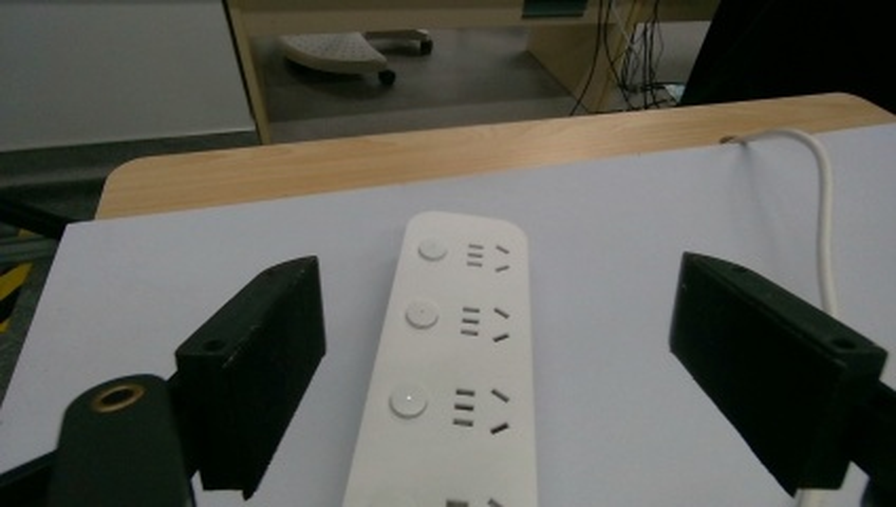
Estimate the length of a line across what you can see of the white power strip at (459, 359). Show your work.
Real size ≈ 6.7 cm
Opposite edges: (377, 359), (531, 359)
Size in pixels = 531 − 377 = 154 px
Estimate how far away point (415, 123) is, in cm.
152.1
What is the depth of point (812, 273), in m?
0.298
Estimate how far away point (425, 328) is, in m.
0.208
